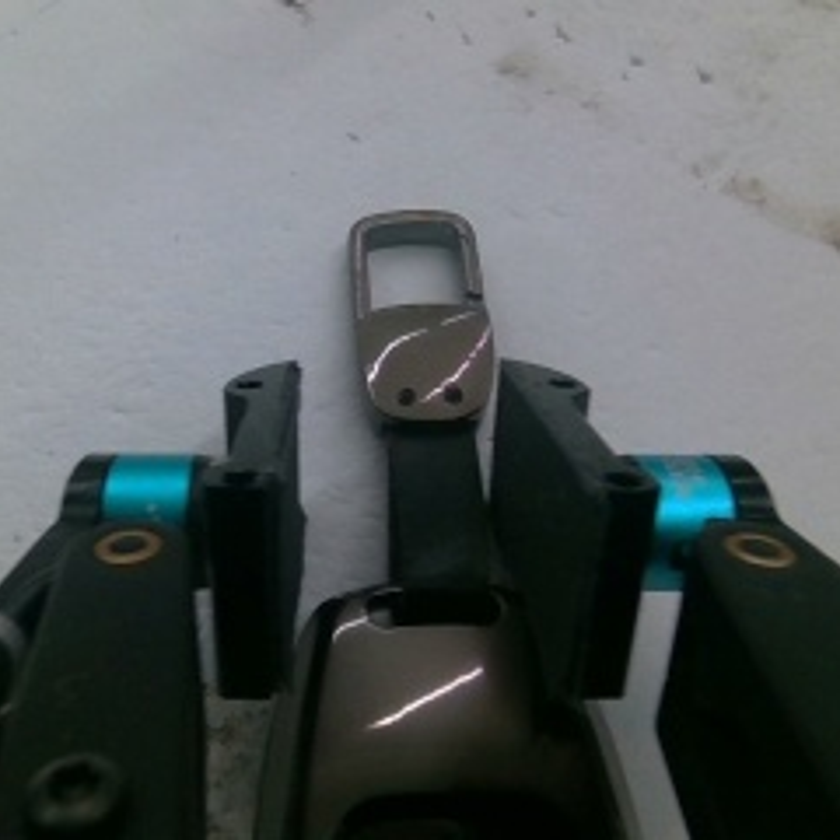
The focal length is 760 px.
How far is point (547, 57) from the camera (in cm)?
16.0
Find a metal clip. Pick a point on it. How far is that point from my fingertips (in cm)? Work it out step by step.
Where the fingertips would meet: at (397, 470), depth ≈ 11.4 cm
Metal clip: at (428, 358), depth ≈ 10.7 cm
Ahead = object depth − fingertip depth = 10.7 − 11.4 = -0.7 cm
Right of the fingertips ≈ 0.4 cm
Down from the fingertips ≈ -1.6 cm
Total distance = √(ahead² + right² + down²) = √((-0.7)² + 0.4² + (-1.6)²) = 1.8 cm
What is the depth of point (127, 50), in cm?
16.0
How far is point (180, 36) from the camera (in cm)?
16.2
